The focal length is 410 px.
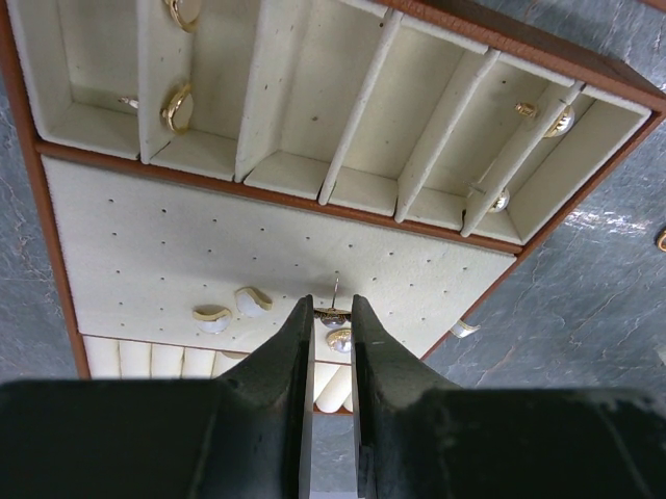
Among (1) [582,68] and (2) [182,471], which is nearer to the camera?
(2) [182,471]

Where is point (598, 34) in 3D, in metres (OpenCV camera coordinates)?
(0.071, -0.060, 0.111)

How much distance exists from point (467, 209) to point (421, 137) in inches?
1.18

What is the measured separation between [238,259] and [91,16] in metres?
0.075

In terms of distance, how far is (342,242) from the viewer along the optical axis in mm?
132

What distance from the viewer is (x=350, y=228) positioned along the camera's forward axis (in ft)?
0.419

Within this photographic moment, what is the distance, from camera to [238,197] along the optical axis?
117 mm

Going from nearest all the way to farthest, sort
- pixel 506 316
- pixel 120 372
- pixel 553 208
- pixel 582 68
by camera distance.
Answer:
pixel 582 68, pixel 553 208, pixel 120 372, pixel 506 316

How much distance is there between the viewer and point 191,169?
4.30 inches

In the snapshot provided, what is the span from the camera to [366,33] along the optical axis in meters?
0.104

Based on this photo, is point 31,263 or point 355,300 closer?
point 355,300

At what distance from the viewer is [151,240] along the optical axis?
0.416 feet

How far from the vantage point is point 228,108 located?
11.6 centimetres

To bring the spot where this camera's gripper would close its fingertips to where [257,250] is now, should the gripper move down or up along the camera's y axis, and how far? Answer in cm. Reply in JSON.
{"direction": "up", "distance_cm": 1.9}

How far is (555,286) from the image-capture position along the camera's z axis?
19.8 centimetres

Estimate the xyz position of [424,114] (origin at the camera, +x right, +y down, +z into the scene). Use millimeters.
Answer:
(25, -41, 121)

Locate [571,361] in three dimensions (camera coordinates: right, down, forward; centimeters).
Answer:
(15.0, 7.1, 26.1)

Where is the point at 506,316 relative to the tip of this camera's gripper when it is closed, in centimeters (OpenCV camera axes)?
(9.0, 1.6, 6.7)

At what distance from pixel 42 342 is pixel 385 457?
0.220 m

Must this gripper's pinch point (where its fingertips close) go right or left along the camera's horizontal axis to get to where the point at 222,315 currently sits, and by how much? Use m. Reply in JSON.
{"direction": "left", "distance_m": 0.042}

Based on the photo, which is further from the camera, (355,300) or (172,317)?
(172,317)

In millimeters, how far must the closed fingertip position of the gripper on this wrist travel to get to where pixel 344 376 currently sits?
72

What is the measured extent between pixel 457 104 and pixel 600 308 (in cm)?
17.2

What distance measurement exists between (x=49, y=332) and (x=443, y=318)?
0.191 m

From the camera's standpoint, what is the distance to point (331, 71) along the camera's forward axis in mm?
111

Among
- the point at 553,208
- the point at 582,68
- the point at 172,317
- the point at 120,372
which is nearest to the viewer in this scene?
the point at 582,68

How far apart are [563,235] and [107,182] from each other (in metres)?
0.169
